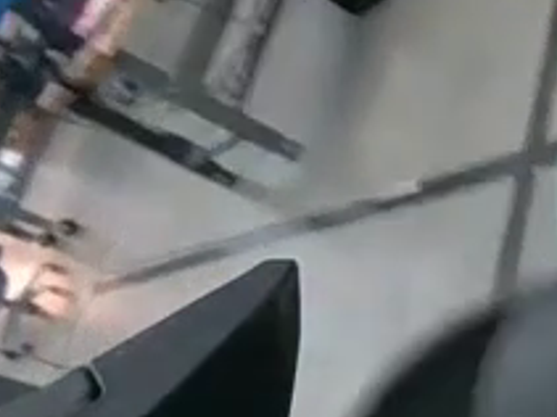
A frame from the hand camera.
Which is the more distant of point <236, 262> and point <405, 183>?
point <236, 262>
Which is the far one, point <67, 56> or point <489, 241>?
point <67, 56>
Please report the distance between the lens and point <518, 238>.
approximately 2.00 meters
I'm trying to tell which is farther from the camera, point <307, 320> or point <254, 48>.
point <254, 48>
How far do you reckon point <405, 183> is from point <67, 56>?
approximately 1.57 meters
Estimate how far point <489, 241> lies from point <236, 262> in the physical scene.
approximately 1.51 meters
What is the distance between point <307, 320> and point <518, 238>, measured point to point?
approximately 0.97 meters
